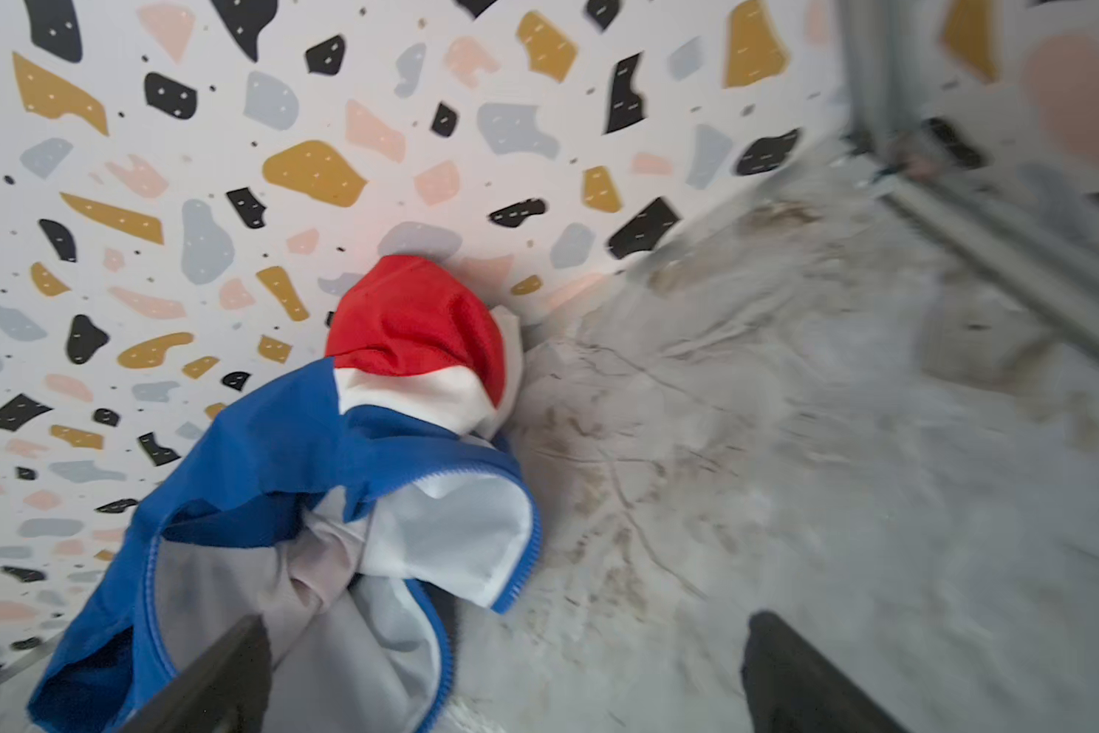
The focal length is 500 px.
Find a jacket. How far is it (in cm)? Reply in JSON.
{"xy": [309, 500], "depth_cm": 31.6}
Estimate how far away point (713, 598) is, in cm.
23.3
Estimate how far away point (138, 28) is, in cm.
27.1
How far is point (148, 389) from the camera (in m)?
0.427
